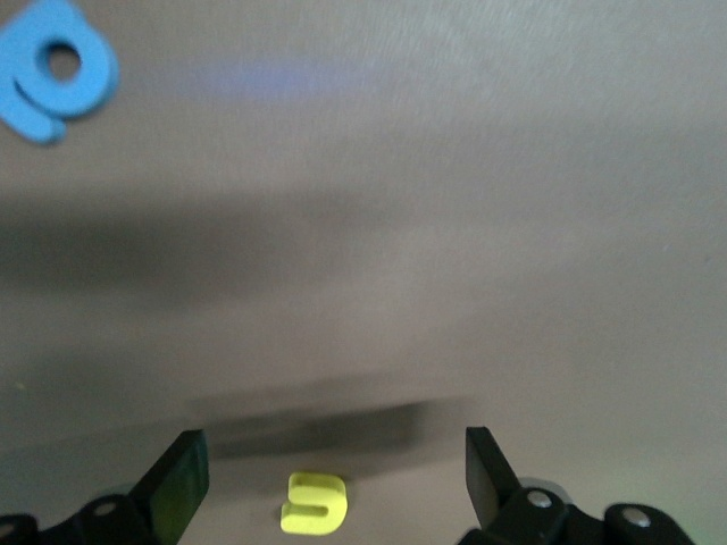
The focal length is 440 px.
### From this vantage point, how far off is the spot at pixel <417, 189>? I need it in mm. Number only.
139

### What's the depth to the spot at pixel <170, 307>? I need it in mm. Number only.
141

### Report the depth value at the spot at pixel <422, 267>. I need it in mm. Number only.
147

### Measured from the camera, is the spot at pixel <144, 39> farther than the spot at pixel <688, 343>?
no

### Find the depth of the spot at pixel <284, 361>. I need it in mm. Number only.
153

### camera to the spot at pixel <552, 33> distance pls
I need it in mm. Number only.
129

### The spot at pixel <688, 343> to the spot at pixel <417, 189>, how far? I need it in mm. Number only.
131

